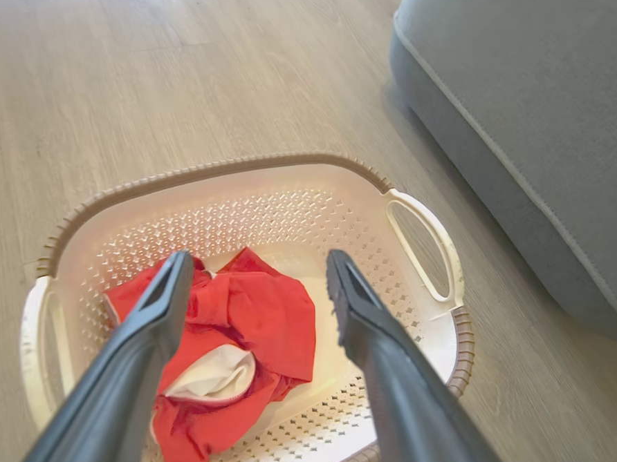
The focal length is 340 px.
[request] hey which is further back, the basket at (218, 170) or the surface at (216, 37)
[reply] surface at (216, 37)
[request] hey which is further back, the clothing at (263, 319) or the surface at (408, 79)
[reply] surface at (408, 79)
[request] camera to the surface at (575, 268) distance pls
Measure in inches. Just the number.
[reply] 16.7
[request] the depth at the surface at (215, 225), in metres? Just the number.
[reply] 0.332
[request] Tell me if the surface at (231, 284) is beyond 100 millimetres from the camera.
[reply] yes
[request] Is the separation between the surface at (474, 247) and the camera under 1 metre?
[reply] yes
